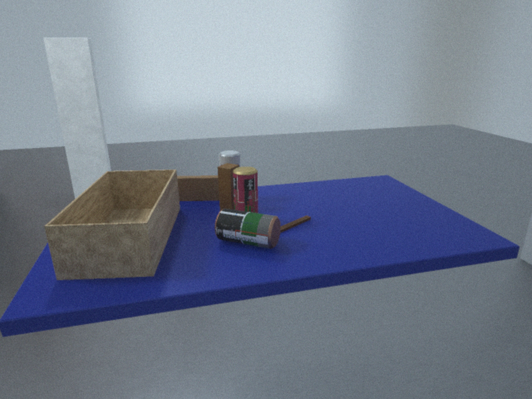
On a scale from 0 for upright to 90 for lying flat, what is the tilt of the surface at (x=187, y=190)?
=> 0 degrees
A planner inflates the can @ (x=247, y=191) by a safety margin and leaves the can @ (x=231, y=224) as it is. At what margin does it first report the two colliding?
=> 1.5 centimeters
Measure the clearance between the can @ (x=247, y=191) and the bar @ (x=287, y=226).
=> 4.0 centimeters
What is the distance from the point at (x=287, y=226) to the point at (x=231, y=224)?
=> 14.8 centimeters
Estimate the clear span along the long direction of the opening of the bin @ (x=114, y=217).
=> 31.0 centimeters
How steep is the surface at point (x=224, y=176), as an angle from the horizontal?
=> 90 degrees
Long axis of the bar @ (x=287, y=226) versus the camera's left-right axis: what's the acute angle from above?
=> 44 degrees
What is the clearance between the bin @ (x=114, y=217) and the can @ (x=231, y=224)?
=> 10.2 centimeters
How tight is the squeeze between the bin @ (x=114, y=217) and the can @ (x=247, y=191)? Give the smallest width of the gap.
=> 14.1 centimeters
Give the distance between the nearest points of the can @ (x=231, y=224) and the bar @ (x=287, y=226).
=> 2.6 centimeters
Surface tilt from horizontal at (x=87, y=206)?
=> 90 degrees
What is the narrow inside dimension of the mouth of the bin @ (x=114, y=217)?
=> 15.9 centimeters
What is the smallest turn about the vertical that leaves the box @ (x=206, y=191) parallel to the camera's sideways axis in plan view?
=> 1 degree
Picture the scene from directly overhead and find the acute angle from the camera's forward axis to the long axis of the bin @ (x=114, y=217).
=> 3 degrees
